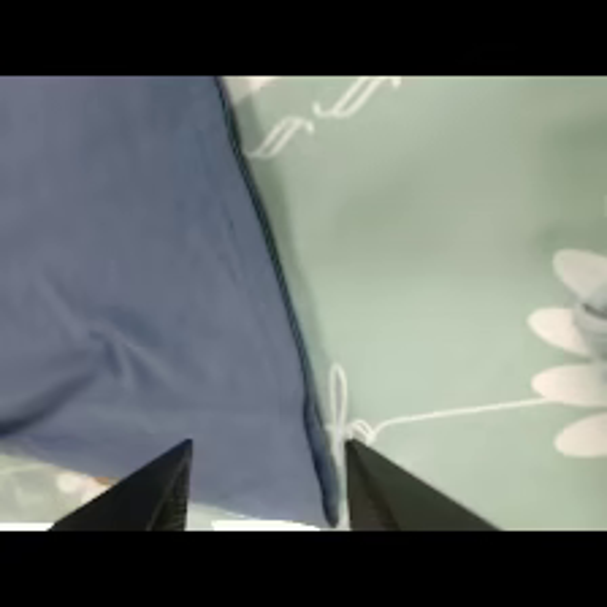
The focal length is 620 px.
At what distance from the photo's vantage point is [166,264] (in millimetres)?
292

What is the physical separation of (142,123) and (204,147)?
36 millimetres

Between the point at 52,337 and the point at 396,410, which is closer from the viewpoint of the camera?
the point at 396,410

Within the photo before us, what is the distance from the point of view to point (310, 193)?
23.6cm

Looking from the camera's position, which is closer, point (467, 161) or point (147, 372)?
point (467, 161)

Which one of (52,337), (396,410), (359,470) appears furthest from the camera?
(52,337)

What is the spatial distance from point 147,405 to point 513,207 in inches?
8.52

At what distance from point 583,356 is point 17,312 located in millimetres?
310

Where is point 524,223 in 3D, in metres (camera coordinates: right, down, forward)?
(0.082, -0.036, 0.195)

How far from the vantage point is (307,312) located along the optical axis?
10.08 inches

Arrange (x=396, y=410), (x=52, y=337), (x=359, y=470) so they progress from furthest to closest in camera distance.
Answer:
(x=52, y=337) → (x=396, y=410) → (x=359, y=470)

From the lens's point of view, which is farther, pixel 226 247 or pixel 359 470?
pixel 226 247

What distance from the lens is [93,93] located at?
280 mm

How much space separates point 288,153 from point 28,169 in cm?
16.1

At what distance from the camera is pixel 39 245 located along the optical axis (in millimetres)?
343

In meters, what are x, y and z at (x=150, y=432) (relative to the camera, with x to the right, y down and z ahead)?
(-0.063, 0.053, 0.347)

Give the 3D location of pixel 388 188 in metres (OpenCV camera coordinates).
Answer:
(0.044, -0.052, 0.217)

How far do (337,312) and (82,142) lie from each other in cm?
15.0

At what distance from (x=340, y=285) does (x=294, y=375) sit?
5.0 centimetres

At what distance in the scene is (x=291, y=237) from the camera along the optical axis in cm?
24.7

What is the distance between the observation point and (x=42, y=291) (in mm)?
356

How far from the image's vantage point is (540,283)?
198mm

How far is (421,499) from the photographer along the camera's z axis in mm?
148
